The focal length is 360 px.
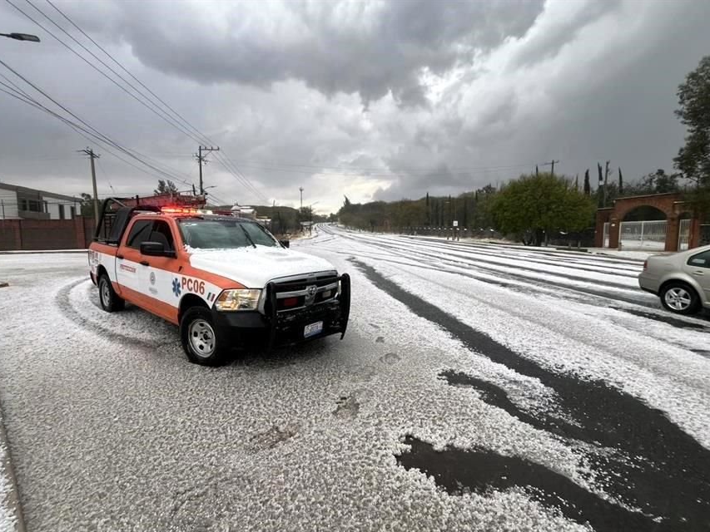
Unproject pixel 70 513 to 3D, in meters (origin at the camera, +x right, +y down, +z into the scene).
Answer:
(-1.72, 1.49, 2.09)

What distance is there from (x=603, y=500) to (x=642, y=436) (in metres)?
1.06

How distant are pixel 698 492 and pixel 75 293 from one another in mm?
11039

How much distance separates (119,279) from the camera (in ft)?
20.0

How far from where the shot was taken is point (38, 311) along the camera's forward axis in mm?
6859

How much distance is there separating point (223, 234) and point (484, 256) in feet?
61.9

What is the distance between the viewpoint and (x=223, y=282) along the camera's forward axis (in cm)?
393

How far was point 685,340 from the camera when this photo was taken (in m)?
5.63

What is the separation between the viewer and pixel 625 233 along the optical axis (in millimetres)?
30442

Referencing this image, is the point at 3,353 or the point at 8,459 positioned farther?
the point at 3,353

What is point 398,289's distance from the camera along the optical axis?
31.8 ft

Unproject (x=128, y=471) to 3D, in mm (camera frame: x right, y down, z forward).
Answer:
(-1591, 1445, 2457)

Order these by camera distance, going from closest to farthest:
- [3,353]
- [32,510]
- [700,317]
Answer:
1. [32,510]
2. [3,353]
3. [700,317]

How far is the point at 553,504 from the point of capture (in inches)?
91.8

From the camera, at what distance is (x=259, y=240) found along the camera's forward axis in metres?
5.71

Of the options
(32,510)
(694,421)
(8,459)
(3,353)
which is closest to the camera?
(32,510)

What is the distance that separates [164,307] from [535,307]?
6.92 m

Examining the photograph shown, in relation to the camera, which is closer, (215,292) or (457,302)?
(215,292)

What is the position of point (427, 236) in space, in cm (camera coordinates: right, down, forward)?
(1450, -596, 7399)

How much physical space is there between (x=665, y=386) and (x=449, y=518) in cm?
333

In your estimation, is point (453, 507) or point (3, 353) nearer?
point (453, 507)

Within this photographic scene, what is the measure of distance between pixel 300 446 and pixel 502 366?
279cm

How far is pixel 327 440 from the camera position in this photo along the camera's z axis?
291 centimetres
